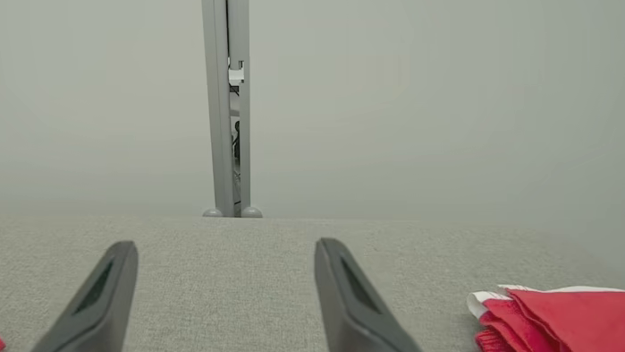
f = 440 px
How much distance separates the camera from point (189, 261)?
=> 39.6 cm
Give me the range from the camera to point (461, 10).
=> 72.0 cm
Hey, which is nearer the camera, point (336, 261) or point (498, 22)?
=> Point (336, 261)
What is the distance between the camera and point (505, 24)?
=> 73.2 cm
